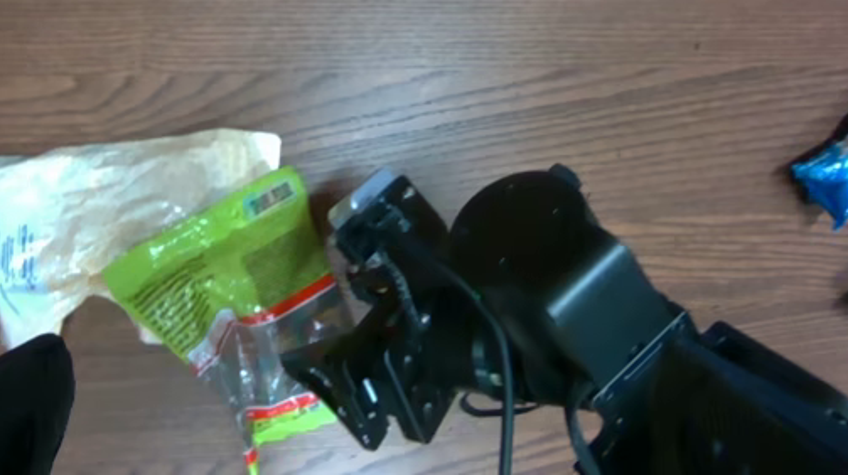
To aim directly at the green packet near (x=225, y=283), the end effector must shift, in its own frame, down.
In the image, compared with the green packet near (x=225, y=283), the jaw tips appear lower.
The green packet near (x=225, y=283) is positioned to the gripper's left.
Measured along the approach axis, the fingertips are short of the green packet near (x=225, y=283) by 21.7 centimetres.
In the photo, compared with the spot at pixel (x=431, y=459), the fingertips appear higher.
